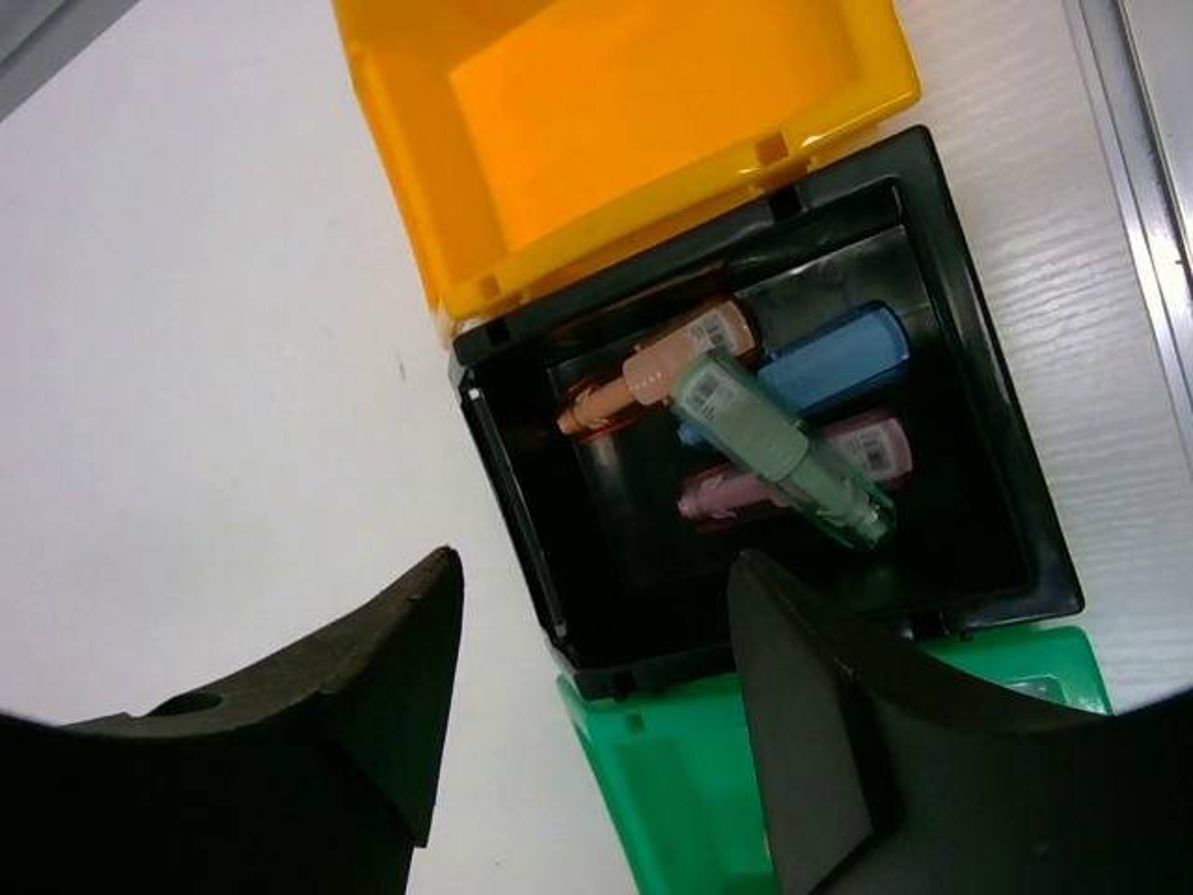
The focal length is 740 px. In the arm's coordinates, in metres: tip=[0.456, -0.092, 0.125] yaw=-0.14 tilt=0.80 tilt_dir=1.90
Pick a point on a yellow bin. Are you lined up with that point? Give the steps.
Yellow bin: pixel (556, 135)
Spot straight below the gripper: (737, 471)
Error right in the picture ≈ -0.079 m
Error up in the picture ≈ 0.121 m
Picture right, in the arm's axes = (cos(yaw), sin(yaw)) = (cos(-0.14), sin(-0.14)) = (0.990, -0.140)
Picture up, in the arm's axes = (-sin(yaw), cos(yaw)) = (0.140, 0.990)
Move = error right * picture right + error up * picture up = -0.079 * (0.990, -0.140) + 0.121 * (0.140, 0.990) = (-0.061, 0.131) m
Target = tip + move = (0.456, -0.092) + (-0.061, 0.131) = (0.395, 0.039) m
Distance to move = sqrt((-0.061)^2 + 0.131^2) = 0.145 m
Lined up (within 0.02 m)? 0.145 >= 0.02, so no
